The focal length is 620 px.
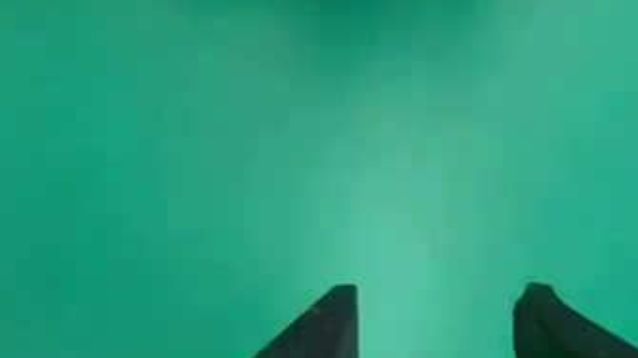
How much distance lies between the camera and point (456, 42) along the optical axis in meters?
0.357

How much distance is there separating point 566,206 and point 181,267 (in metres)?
0.217

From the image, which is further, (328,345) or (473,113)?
(473,113)

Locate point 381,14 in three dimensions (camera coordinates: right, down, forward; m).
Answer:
(0.036, -0.093, 0.351)

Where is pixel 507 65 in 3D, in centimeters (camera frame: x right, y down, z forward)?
(11.2, -6.7, 36.0)

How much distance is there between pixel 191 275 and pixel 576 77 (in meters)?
0.251

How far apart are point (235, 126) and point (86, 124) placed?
70 millimetres

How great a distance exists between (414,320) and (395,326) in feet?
0.036

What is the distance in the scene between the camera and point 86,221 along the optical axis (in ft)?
1.000

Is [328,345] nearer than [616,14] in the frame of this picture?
Yes

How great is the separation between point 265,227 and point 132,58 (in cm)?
10.8

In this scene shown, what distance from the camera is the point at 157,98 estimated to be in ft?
1.061

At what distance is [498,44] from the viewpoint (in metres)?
0.361

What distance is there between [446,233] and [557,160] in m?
0.084

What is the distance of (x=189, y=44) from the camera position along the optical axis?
0.332 meters

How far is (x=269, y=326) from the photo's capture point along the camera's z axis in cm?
30.9

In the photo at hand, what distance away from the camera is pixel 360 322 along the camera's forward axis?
0.315m

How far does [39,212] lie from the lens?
30.4 cm

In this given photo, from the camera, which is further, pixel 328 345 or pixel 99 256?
pixel 99 256

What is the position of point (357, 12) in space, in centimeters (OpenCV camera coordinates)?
(2.2, -9.3, 35.0)

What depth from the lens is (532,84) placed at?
36.0 centimetres
